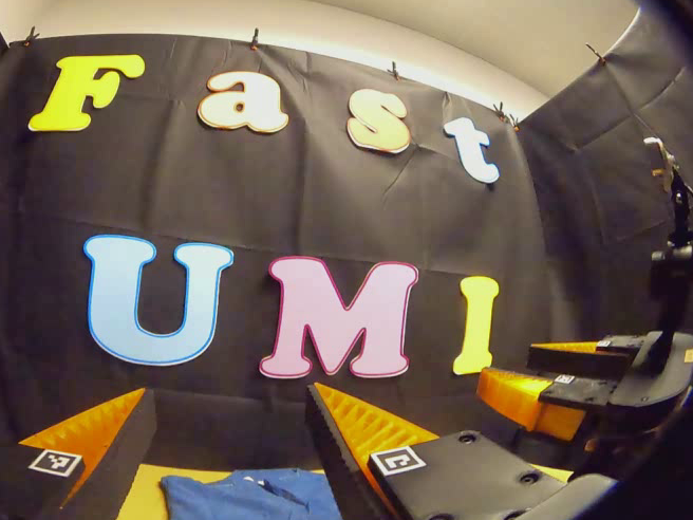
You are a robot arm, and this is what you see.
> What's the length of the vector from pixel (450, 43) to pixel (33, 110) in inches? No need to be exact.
81 inches or so.
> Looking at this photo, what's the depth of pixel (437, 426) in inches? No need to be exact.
The camera is 32 inches from pixel (437, 426).
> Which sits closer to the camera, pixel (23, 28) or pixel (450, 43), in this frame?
Pixel (23, 28), I think.
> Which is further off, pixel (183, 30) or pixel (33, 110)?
Pixel (183, 30), I'd say.
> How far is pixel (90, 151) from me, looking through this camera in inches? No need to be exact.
Pixel (90, 151) sits about 22 inches away.
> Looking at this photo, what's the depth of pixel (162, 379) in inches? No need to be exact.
It's 23 inches away.
